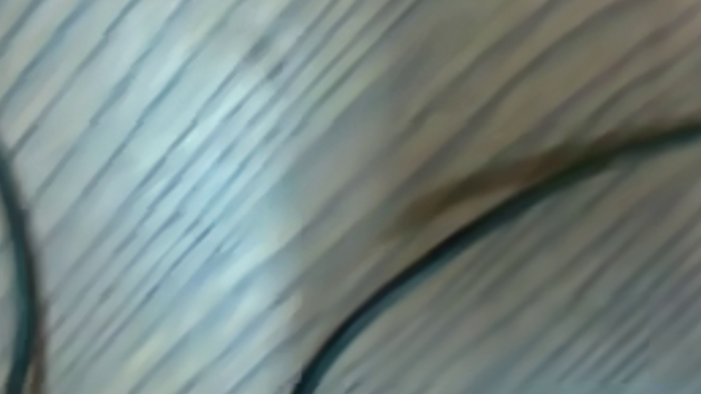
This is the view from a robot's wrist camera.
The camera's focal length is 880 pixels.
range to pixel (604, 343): 23 centimetres.
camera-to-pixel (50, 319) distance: 23 centimetres.
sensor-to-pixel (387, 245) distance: 23 centimetres.
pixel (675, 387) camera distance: 23 centimetres.
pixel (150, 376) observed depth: 23 centimetres.
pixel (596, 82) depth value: 22 centimetres.
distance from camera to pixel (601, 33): 22 centimetres.
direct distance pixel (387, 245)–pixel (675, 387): 8 centimetres.
